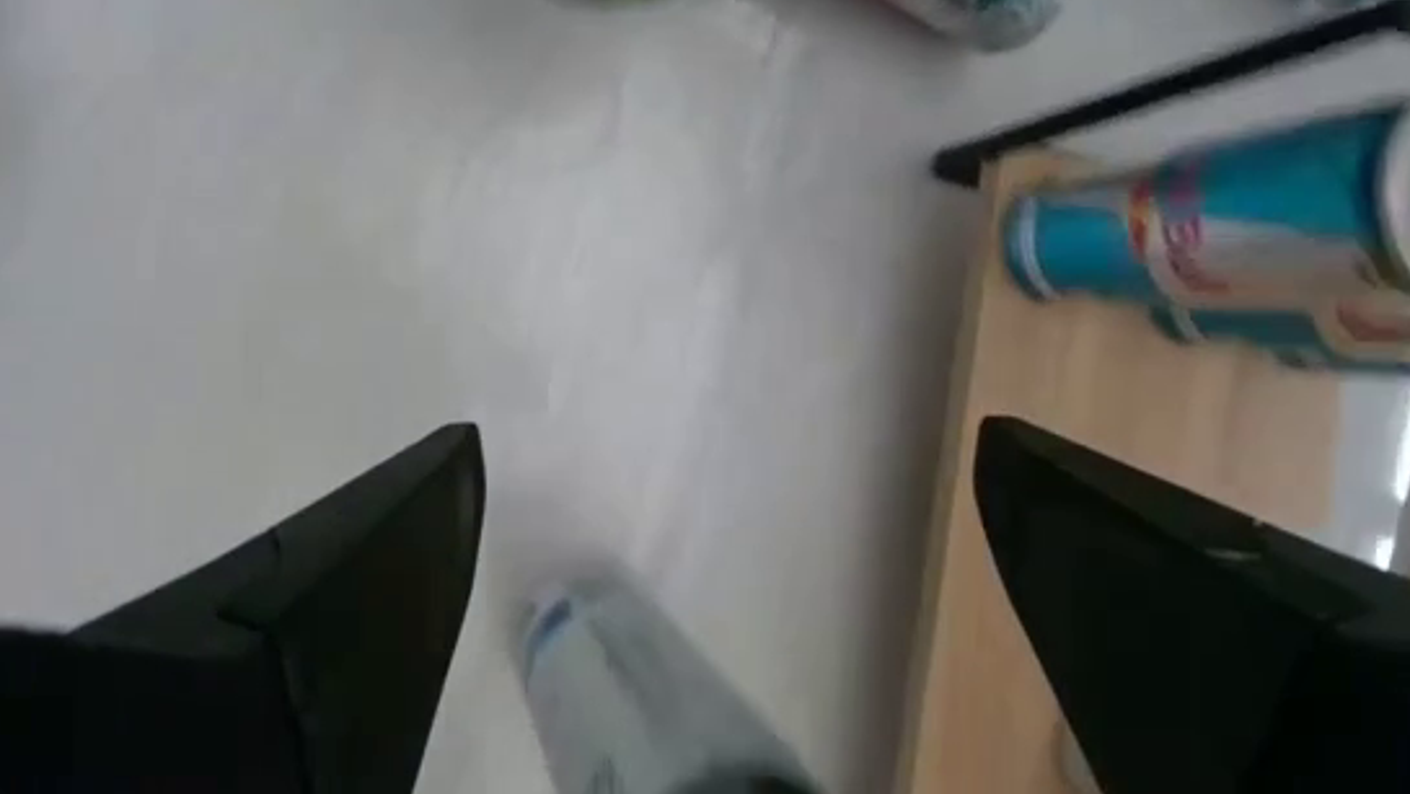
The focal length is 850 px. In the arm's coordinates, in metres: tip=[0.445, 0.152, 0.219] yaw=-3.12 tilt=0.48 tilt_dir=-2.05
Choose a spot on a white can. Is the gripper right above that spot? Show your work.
White can: at (648, 730)
Where the gripper would land: (532, 411)
Offset right in the picture: about 0.014 m
Offset up in the picture: about -0.072 m
Picture right, in the arm's axes = (cos(yaw), sin(yaw)) = (cos(-3.12), sin(-3.12)) = (-1.000, -0.022)
Picture up, in the arm's axes = (-sin(yaw), cos(yaw)) = (0.022, -1.000)
Move = offset right * picture right + offset up * picture up = 0.014 * (-1.000, -0.022) + (-0.072) * (0.022, -1.000) = (-0.016, 0.072) m
New position = tip + move = (0.445, 0.152) + (-0.016, 0.072) = (0.429, 0.224) m
Distance to move = sqrt((-0.016)^2 + 0.072^2) = 0.074 m
Lined up (within 0.02 m)? 0.074 >= 0.02, so no
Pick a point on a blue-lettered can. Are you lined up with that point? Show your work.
Blue-lettered can: at (1310, 213)
Where the gripper would land: (532, 411)
Offset right in the picture: about 0.179 m
Offset up in the picture: about 0.055 m
Picture right, in the arm's axes = (cos(yaw), sin(yaw)) = (cos(-3.12), sin(-3.12)) = (-1.000, -0.022)
Picture up, in the arm's axes = (-sin(yaw), cos(yaw)) = (0.022, -1.000)
Move = offset right * picture right + offset up * picture up = 0.179 * (-1.000, -0.022) + 0.055 * (0.022, -1.000) = (-0.178, -0.059) m
New position = tip + move = (0.445, 0.152) + (-0.178, -0.059) = (0.267, 0.093) m
Distance to move = sqrt((-0.178)^2 + (-0.059)^2) = 0.188 m
Lined up (within 0.02 m)? 0.188 >= 0.02, so no
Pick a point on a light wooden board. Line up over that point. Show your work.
Light wooden board: at (1201, 412)
Where the gripper would land: (532, 411)
Offset right in the picture: about 0.278 m
Offset up in the picture: about -0.001 m
Picture right, in the arm's axes = (cos(yaw), sin(yaw)) = (cos(-3.12), sin(-3.12)) = (-1.000, -0.022)
Picture up, in the arm's axes = (-sin(yaw), cos(yaw)) = (0.022, -1.000)
Move = offset right * picture right + offset up * picture up = 0.278 * (-1.000, -0.022) + (-0.001) * (0.022, -1.000) = (-0.278, -0.005) m
New position = tip + move = (0.445, 0.152) + (-0.278, -0.005) = (0.167, 0.147) m
Distance to move = sqrt((-0.278)^2 + (-0.005)^2) = 0.278 m
Lined up before the move (within 0.02 m)? 0.278 >= 0.02, so no
